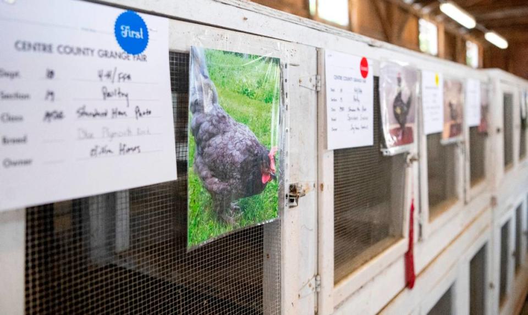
I need to know: is the white entry card located at (348, 100) over 60 cm from the camera?
Yes.

Tell me if the black rooster photo located at (231, 142) is beyond 60 cm from the camera.
Yes.

Measure how far the white entry card located at (348, 100) and the black rooster photo located at (231, 142) are from each other.
About 37.1 cm.

Of the red ribbon located at (410, 252) and the spot at pixel (158, 73), which is a longer way from the camera?
The red ribbon located at (410, 252).

depth of the spot at pixel (244, 30)
About 90.5 cm.

Estimate how far from the lens the spot at pixel (128, 115) is.
About 73.2 cm.

Range to the spot at pixel (140, 174)?
About 74.8 cm.

